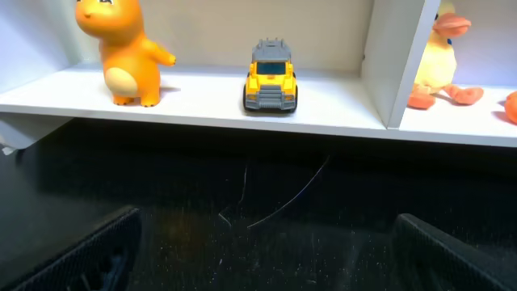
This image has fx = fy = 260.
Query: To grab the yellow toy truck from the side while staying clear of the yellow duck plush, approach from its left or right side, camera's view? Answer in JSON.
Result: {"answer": "left"}
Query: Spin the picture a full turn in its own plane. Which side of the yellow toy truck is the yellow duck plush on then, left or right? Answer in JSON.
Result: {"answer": "right"}
